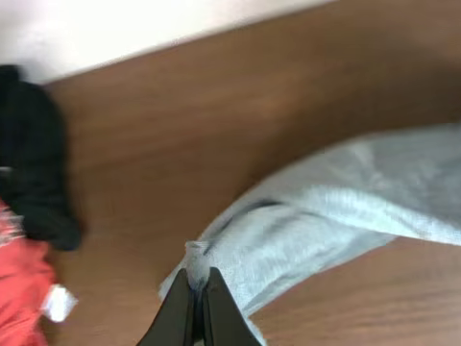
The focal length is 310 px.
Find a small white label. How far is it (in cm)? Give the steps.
Pixel: (60, 302)
Opposite edges: (46, 296), (69, 311)
Size in pixels = √((69 - 46)² + (311 - 296)²) = 27 px
True size ≈ 3.5 cm
Distance = focal length × true size / size in pixels = 310 × 3.5 / 27 = 40.2 cm
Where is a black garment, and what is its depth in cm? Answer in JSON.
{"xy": [8, 125], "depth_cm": 40.2}
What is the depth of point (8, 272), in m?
0.358
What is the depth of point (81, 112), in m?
0.449
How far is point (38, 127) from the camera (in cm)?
41.5
